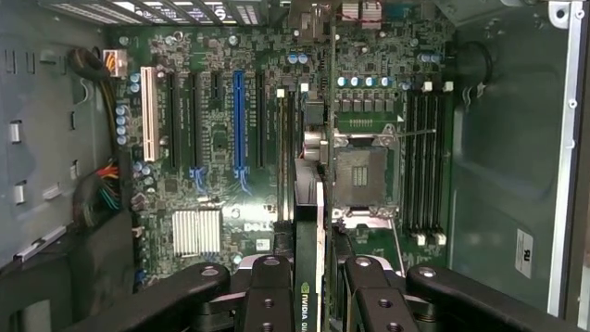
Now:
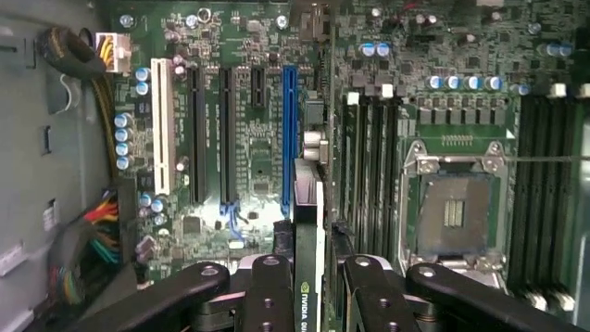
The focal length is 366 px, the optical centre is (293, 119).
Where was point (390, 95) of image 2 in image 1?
[306, 90]
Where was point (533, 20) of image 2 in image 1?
[413, 36]
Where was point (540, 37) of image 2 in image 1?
[419, 48]
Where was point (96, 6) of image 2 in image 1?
[103, 31]
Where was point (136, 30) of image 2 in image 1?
[130, 47]
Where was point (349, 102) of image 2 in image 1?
[278, 96]
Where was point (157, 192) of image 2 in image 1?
[146, 160]
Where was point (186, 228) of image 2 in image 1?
[167, 187]
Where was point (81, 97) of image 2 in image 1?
[93, 93]
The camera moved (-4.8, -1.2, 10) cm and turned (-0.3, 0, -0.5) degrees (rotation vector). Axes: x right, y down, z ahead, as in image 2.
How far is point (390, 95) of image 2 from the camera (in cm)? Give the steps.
Same point in image 1: (306, 90)
Lens distortion: small
Without the rotation = (306, 90) rotated by (0.3, 0, 0.5) degrees = (306, 88)
Shift in x = 306 - 390 = -84 px
Pixels from centre = 306 - 293 = 13 px
Depth = (focal length × move right - pixels from centre × move ahead) / shift = (366 × (-4.8) - 13 × 10) / (-84) = (-1756.8 - 130) / (-84) = -1886.8 / (-84) = 22.5 cm
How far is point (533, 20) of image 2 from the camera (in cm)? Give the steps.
Same point in image 1: (413, 36)
Lens distortion: small
Without the rotation = (413, 36) rotated by (0.3, 0, 0.5) degrees = (414, 35)
Shift in x = 414 - 533 = -119 px
Pixels from centre = 414 - 293 = 121 px
Depth = (focal length × move right - pixels from centre × move ahead) / shift = (366 × (-4.8) - 121 × 10) / (-119) = (-1756.8 - 1210) / (-119) = -2966.8 / (-119) = 24.9 cm
